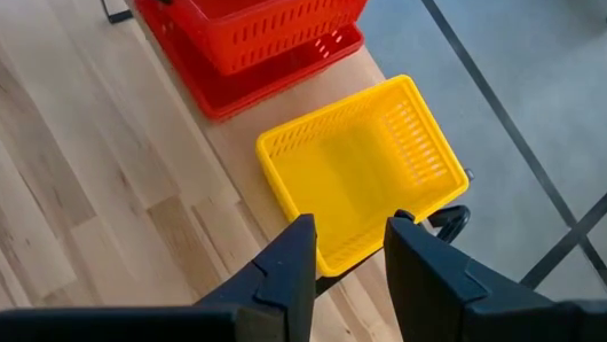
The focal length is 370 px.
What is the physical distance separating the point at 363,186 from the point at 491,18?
7.042 ft

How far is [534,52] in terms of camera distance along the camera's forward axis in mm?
2055

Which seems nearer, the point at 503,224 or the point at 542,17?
the point at 503,224

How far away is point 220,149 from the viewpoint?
325 mm

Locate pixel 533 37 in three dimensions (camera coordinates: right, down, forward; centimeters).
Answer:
(134.6, -78.2, 209.6)

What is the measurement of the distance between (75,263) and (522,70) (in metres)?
2.248

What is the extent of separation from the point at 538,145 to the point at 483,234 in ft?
2.116

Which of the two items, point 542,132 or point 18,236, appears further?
point 542,132

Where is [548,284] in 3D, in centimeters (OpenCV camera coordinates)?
(110.2, 50.9, 162.6)

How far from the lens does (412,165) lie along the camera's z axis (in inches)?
13.64

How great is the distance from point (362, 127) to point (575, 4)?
9.218 feet

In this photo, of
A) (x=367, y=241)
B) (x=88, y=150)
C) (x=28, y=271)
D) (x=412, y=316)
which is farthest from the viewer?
(x=88, y=150)

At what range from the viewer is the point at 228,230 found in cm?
45.2

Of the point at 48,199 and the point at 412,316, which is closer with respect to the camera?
the point at 412,316

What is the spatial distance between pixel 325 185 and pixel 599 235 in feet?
6.896

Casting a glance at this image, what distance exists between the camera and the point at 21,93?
42.4cm

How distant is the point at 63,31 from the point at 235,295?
521mm

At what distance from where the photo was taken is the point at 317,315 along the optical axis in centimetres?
45.3

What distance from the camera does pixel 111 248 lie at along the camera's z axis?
1.342 ft

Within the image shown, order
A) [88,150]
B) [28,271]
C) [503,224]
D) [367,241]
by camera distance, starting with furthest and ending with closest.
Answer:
[503,224] → [88,150] → [28,271] → [367,241]

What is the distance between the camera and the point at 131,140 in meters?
0.446

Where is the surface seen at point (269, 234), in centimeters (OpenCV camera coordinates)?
(-2.8, 5.4, 31.8)

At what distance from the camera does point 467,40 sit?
6.283 feet
